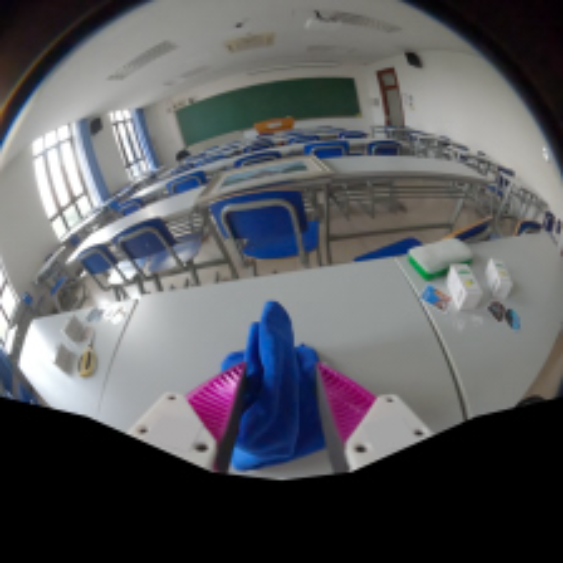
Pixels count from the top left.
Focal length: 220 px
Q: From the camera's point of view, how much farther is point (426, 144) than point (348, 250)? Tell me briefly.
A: Estimated 3.7 feet.
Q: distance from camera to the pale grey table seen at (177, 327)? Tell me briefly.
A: Approximately 1.3 feet.
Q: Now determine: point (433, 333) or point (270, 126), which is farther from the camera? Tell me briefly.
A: point (270, 126)
